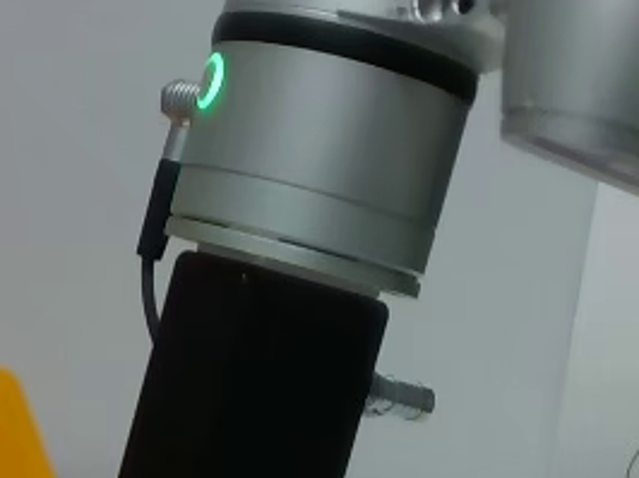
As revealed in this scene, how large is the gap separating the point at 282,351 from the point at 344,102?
5.0 cm

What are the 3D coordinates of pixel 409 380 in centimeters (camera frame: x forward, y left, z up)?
(82.8, -5.0, -7.9)

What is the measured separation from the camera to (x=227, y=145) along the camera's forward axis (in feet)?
0.967

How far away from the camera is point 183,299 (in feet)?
0.970

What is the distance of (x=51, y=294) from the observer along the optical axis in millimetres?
863

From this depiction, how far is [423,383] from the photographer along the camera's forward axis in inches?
32.58

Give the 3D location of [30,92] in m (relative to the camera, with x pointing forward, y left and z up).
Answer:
(0.862, 0.171, 0.088)

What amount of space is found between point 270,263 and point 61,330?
0.593 metres

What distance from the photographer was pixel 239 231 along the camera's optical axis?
0.290 meters

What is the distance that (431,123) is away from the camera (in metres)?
0.298

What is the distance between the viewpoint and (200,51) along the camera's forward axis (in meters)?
0.843

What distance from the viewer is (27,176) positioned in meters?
0.864

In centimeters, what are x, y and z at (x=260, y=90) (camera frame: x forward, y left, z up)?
(29.3, 1.2, 2.9)

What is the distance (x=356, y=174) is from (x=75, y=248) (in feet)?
1.934

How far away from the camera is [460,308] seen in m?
0.824
